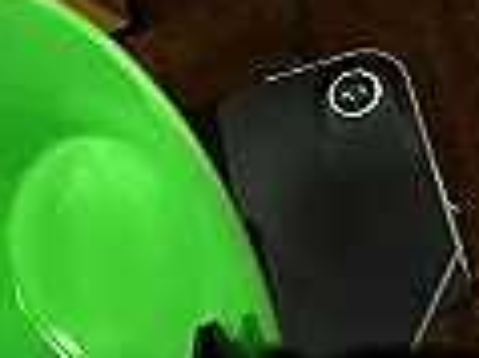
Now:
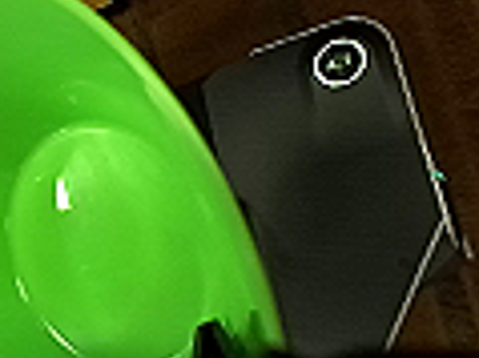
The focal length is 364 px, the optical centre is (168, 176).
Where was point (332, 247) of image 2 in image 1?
[343, 275]
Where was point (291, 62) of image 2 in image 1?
[306, 90]
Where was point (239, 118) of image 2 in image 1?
[253, 143]
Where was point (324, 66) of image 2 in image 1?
[339, 95]
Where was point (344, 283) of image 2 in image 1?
[355, 312]
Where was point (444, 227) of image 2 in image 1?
[456, 262]
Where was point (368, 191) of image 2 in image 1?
[380, 220]
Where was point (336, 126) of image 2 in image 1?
[349, 155]
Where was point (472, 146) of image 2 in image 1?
out of view
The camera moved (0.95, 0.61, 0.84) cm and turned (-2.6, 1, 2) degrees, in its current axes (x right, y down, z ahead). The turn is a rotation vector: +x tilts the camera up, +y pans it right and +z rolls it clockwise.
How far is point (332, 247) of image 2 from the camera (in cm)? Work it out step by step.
In image 1: (343, 275)
Lens distortion: small
With the camera's turn undone = (343, 275) rotated by (2.6, -1, -2) degrees = (336, 251)
Disparity in x = 336 − 332 = 4 px, too small to triangulate
Estimated depth ≈ 41.8 cm
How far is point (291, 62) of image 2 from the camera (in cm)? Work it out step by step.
In image 1: (306, 90)
Lens distortion: small
With the camera's turn undone = (306, 90) rotated by (2.6, -1, -2) degrees = (297, 68)
Disparity in x = 297 − 291 = 6 px, too small to triangulate
Estimated depth ≈ 44.6 cm
